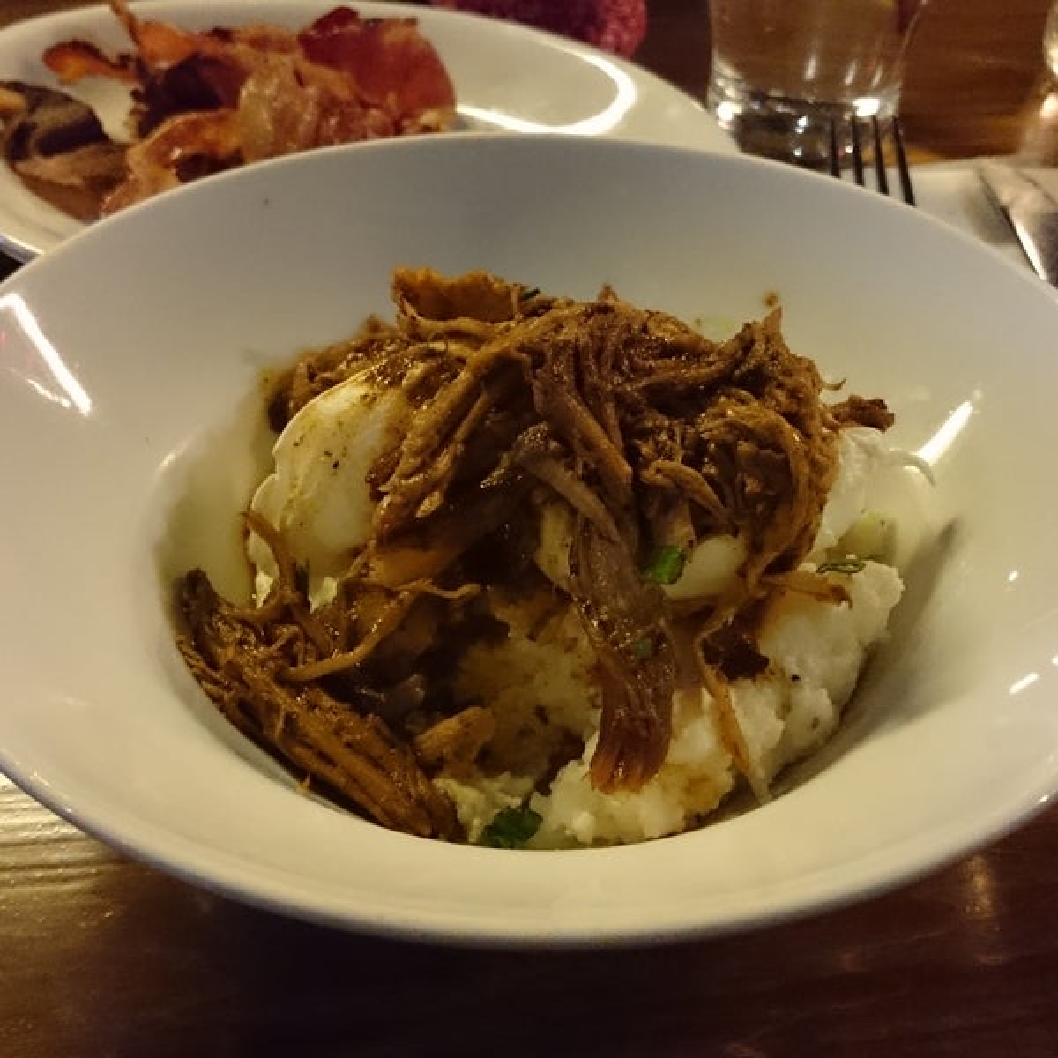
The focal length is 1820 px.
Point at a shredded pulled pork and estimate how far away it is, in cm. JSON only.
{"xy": [478, 529], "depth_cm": 35.0}
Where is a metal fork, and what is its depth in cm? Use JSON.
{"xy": [875, 152], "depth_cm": 49.6}
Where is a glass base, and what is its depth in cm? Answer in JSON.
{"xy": [790, 122], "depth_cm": 56.8}
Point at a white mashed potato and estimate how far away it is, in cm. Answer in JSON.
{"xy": [561, 658], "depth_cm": 35.7}
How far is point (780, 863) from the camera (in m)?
0.29
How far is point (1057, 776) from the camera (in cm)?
29.2
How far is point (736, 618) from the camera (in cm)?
34.9
